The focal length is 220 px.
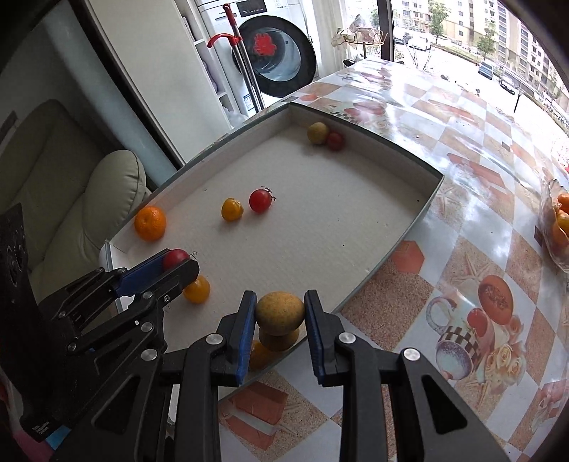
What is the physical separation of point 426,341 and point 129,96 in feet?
3.017

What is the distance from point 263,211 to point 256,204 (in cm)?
1.3

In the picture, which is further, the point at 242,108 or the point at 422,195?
the point at 242,108

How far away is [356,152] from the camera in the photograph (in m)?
0.213

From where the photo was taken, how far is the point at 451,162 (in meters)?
0.187

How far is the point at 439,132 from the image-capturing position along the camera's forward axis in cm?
21.3

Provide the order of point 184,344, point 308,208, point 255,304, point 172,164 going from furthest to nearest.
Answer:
point 172,164 → point 308,208 → point 184,344 → point 255,304

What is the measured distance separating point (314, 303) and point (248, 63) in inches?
31.25

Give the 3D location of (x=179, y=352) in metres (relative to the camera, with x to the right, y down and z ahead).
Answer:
(-0.040, 0.044, 0.074)

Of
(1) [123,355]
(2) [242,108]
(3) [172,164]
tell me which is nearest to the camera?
(1) [123,355]

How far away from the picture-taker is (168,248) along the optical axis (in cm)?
20.6

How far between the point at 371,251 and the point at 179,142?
82.2cm

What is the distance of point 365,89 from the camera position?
296mm

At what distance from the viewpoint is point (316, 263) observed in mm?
168

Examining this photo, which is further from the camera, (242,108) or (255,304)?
(242,108)

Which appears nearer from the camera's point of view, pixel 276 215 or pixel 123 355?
pixel 123 355

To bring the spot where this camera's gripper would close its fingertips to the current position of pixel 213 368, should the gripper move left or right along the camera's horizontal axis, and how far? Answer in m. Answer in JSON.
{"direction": "left", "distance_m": 0.025}

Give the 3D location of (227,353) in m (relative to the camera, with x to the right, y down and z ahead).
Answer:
(-0.020, 0.042, 0.074)

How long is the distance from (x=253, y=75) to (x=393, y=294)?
796mm

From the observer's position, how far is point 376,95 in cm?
28.0

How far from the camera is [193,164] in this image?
220mm

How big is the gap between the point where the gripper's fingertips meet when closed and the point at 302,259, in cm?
5.2

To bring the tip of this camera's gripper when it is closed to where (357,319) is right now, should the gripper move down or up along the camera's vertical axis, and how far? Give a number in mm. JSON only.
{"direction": "down", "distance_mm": 18}

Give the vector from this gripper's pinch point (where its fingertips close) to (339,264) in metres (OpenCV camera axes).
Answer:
(0.046, -0.020, 0.035)

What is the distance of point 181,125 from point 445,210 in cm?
84.2

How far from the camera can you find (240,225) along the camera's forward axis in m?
0.200

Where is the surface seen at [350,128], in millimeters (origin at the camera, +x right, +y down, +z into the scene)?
(75, -121, 199)
